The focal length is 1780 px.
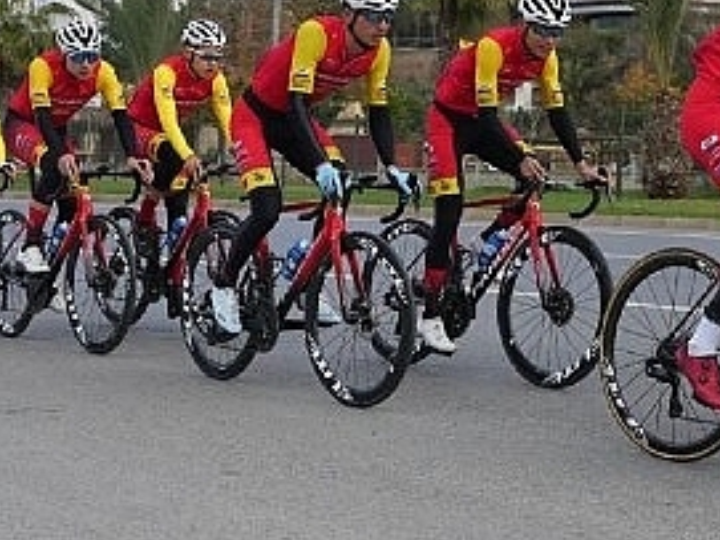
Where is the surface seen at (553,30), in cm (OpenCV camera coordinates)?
(98, -120, 890)

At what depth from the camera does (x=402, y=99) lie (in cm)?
4000

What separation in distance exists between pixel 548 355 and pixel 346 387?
1.20m

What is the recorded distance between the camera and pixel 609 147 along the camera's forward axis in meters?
33.5

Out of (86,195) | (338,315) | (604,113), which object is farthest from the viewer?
(604,113)

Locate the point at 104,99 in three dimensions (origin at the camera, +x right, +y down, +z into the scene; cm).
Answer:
(-163, -109, 1138)

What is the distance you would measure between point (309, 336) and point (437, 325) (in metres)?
0.81

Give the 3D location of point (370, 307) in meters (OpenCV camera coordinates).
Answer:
(0.05, 0.18, 8.49)

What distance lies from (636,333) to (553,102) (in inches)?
95.4

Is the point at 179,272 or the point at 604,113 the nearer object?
the point at 179,272

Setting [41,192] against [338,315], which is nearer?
[338,315]

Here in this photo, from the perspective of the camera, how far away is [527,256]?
357 inches

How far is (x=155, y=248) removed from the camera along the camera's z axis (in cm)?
1056

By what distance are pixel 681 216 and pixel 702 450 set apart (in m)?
18.2

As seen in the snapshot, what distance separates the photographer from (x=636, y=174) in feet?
111

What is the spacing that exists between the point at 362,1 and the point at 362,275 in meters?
1.34

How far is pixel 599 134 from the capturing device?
3405 cm

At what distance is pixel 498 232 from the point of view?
9178 mm

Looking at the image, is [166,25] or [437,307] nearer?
[437,307]

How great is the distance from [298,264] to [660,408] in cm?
238

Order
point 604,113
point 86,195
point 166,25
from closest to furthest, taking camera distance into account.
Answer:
1. point 86,195
2. point 604,113
3. point 166,25

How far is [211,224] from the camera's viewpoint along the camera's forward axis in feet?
32.3

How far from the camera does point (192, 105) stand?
11.3 meters
